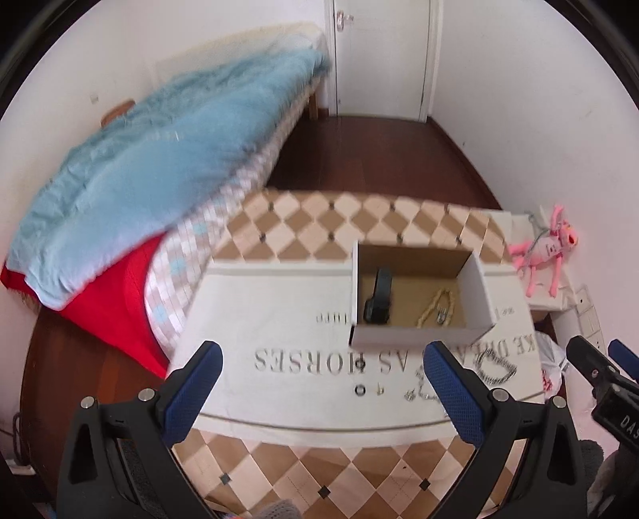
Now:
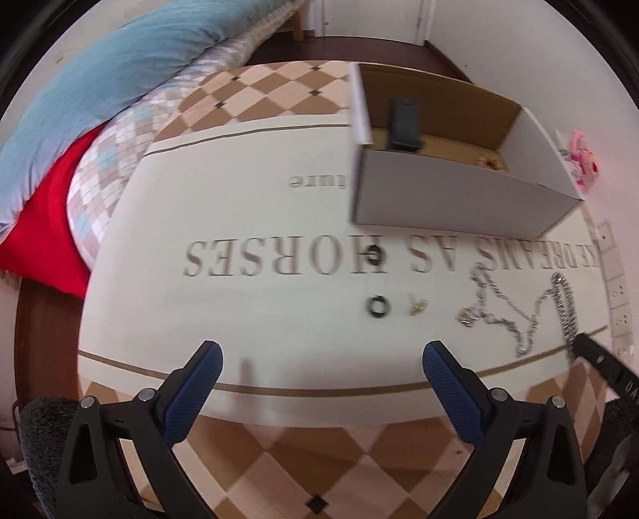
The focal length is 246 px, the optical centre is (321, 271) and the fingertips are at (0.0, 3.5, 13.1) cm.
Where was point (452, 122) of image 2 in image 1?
[421, 268]
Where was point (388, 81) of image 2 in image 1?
[377, 251]
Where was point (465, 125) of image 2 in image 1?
[430, 268]
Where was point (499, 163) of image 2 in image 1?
[452, 291]
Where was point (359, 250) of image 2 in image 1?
[352, 361]
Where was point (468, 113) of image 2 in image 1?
[431, 262]
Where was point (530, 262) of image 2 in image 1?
[463, 360]
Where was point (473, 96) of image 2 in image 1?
[435, 253]
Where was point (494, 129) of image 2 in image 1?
[452, 267]
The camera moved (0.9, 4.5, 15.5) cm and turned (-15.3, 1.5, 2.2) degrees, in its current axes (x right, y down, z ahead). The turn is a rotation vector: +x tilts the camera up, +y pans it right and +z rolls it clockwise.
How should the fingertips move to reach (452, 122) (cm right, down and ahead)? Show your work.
In image 1: (421, 268)
Lens distortion: too large to triangulate
Estimated depth ≈ 18.3 cm
Right of the camera ≈ 12.9 cm
Down from the camera ≈ -14.6 cm
From the fingertips = (right, down, depth) - fingertips = (12.9, -14.6, 18.3) - (0.0, 3.5, 13.1) = (12.9, -18.1, 5.2) cm
Between the fingers? no
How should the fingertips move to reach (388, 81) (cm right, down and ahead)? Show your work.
In image 1: (377, 251)
Lens distortion: too large to triangulate
Estimated depth ≈ 15.5 cm
Right of the camera ≈ 5.6 cm
Down from the camera ≈ -16.0 cm
From the fingertips = (right, down, depth) - fingertips = (5.6, -16.0, 15.5) - (0.0, 3.5, 13.1) = (5.6, -19.5, 2.4) cm
Between the fingers? no
